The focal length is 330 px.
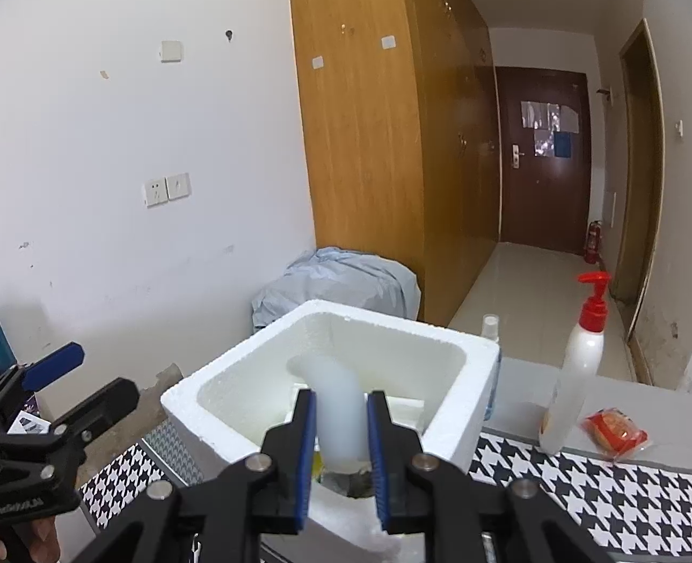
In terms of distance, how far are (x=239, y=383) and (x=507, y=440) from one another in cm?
29.0

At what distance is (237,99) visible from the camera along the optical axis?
1.134 m

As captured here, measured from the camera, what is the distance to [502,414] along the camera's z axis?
0.344 m

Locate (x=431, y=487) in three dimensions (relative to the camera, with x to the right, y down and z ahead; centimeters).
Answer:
(2.0, 4.7, 6.3)

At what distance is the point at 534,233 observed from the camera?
325.0 cm

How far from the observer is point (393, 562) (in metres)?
0.101

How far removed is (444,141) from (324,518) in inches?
65.07

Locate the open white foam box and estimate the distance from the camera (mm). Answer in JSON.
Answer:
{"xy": [255, 373], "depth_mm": 241}

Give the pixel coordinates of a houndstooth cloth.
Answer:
(610, 502)

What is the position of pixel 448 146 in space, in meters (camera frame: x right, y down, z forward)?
(0.522, -0.703, 1.538)

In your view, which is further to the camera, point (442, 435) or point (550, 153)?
point (550, 153)

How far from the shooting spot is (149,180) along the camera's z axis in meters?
0.913

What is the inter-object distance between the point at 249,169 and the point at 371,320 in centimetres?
118.7

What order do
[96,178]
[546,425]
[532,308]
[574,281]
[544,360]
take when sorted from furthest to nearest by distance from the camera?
[574,281]
[532,308]
[544,360]
[96,178]
[546,425]

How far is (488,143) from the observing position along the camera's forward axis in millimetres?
2591

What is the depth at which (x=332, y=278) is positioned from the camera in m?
1.392

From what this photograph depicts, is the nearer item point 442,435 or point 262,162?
point 442,435

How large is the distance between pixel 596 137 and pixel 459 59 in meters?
2.067

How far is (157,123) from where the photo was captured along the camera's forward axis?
2.909 ft
